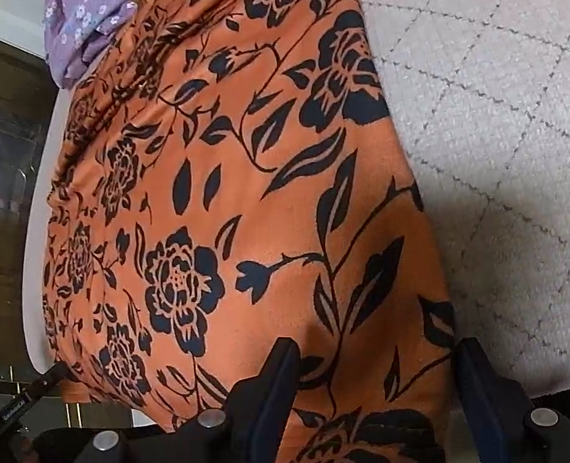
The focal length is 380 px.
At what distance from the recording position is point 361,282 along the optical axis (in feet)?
0.419

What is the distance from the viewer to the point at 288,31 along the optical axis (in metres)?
0.185

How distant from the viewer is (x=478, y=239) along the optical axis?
11.0 centimetres

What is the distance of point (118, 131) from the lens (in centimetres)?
28.2

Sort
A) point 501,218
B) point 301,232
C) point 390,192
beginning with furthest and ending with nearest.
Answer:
1. point 301,232
2. point 390,192
3. point 501,218

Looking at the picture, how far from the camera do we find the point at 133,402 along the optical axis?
263 mm

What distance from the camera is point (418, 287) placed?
0.115 m

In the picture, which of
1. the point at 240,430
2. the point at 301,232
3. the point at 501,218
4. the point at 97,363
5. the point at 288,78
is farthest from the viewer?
the point at 97,363

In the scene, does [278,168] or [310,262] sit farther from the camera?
[278,168]

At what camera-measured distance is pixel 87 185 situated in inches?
13.76

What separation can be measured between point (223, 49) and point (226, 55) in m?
0.030

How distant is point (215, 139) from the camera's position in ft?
0.661

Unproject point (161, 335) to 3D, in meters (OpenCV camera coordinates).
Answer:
(-0.078, 0.061, 0.214)

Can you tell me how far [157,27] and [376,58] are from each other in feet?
0.970

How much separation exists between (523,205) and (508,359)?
52 millimetres

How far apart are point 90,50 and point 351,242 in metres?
0.684

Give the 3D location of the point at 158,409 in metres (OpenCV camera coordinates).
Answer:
(-0.097, 0.123, 0.238)

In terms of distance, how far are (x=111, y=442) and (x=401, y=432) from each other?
0.309 feet

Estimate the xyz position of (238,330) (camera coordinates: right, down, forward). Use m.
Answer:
(-0.022, 0.045, 0.169)

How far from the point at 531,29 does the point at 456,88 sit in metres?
0.041

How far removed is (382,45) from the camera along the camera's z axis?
0.495 ft

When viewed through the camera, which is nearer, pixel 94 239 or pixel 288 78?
pixel 288 78

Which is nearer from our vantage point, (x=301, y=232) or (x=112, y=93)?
(x=301, y=232)
